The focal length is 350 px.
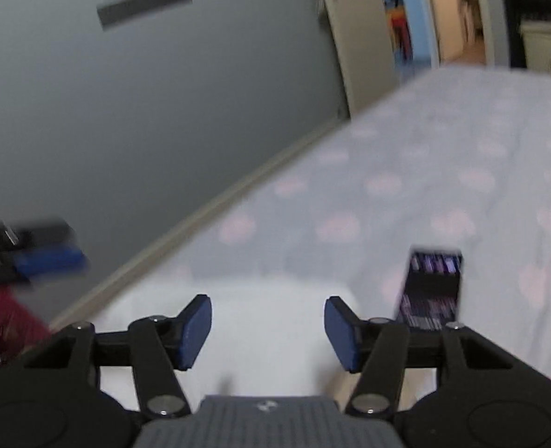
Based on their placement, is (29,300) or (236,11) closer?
(29,300)

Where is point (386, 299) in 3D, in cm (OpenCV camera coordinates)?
(13.9, 9.5, 41.2)

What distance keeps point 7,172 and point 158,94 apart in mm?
652

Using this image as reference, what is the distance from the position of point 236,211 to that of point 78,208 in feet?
2.653

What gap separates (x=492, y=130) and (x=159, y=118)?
1.152 meters

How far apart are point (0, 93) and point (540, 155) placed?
1.545m

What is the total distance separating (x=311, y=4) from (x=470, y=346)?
1947 mm

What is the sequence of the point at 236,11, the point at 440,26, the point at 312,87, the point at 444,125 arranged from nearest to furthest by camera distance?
the point at 444,125 → the point at 236,11 → the point at 312,87 → the point at 440,26

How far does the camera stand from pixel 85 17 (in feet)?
3.141

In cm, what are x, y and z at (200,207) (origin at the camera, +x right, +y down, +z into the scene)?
(-33.0, -7.4, 150.9)

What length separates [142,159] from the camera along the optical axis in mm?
1279

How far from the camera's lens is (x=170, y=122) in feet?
4.309

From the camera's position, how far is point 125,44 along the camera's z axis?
43.07 inches

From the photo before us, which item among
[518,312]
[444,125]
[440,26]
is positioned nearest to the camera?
[518,312]

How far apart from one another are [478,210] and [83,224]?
1259mm

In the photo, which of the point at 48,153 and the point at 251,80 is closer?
the point at 48,153

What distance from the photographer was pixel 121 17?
41.32 inches

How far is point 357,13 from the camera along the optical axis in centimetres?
174.3

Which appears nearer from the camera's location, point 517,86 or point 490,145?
point 490,145

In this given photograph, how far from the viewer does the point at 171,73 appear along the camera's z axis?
1.255 meters

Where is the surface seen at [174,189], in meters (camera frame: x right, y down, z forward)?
(-0.420, -0.143, 1.404)

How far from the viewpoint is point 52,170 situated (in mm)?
1054

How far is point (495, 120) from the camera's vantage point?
730 mm
